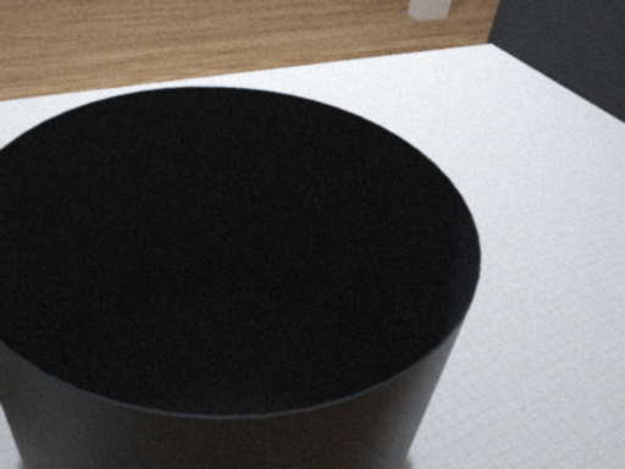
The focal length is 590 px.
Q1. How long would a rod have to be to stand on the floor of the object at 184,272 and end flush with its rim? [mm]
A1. 190

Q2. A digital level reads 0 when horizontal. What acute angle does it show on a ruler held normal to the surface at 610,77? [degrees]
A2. 0

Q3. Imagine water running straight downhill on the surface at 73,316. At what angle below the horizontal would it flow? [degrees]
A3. 90

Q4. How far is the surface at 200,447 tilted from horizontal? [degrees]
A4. 90

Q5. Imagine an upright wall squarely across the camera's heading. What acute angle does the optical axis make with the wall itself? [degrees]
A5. 51

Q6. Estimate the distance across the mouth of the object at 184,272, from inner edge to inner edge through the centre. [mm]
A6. 245

